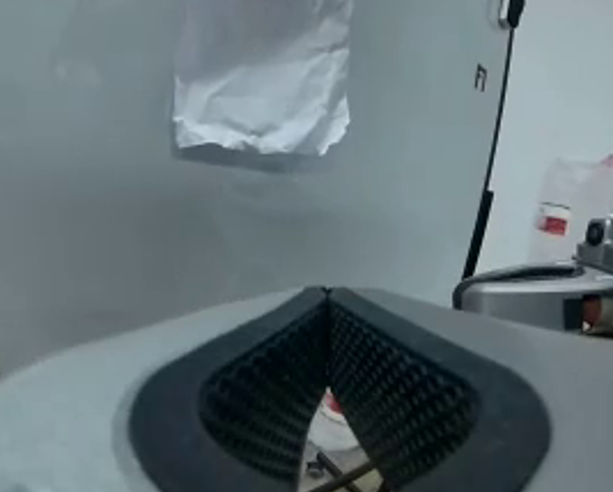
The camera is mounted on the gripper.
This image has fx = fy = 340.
the point at (357, 343) vs the point at (416, 364) closest: The point at (416, 364)
range to the point at (58, 346): 344 mm
foreground pick, the point at (370, 3) vs the point at (421, 129): The point at (370, 3)
relative depth the point at (542, 54) wrt the point at (329, 343): 1049 mm
